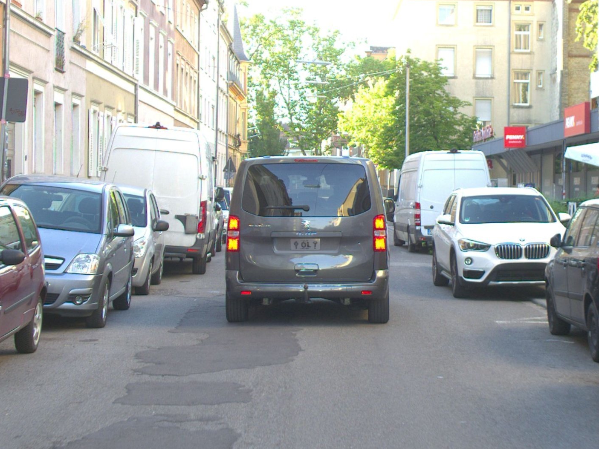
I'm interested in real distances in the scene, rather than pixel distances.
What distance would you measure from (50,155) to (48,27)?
3.02m

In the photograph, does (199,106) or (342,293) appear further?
(199,106)

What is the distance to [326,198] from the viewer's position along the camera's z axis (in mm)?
15725

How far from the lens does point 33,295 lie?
1209 cm

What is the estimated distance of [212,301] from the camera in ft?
67.7

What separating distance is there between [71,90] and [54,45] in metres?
2.29

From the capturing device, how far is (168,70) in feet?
179

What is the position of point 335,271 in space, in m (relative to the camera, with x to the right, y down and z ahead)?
(0.38, 0.50, 15.58)

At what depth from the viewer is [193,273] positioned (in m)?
27.0

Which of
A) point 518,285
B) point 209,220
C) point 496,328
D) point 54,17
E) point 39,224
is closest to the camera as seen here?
point 39,224

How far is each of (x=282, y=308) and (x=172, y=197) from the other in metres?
9.43

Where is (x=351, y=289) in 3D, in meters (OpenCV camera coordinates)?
(0.55, 0.69, 15.57)

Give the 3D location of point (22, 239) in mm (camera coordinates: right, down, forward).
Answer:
(-2357, 126, 12472)

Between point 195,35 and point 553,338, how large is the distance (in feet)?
166

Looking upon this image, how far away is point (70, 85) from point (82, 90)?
154 cm

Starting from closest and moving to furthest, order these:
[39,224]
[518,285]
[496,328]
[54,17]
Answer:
[39,224] < [496,328] < [518,285] < [54,17]

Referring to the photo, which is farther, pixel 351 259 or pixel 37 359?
pixel 351 259

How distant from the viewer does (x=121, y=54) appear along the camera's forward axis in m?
43.4

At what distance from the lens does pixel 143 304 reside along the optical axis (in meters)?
19.6

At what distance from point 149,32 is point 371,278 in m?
34.2

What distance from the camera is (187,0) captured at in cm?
6244

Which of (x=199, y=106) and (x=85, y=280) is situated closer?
(x=85, y=280)

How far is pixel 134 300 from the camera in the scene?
18477mm
